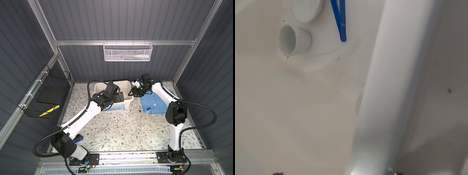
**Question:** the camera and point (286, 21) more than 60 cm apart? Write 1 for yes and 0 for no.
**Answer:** 0

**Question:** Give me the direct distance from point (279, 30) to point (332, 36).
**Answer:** 12.3 cm

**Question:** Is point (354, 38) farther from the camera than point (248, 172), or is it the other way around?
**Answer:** point (354, 38)

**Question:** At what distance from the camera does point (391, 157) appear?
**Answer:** 7.2 cm

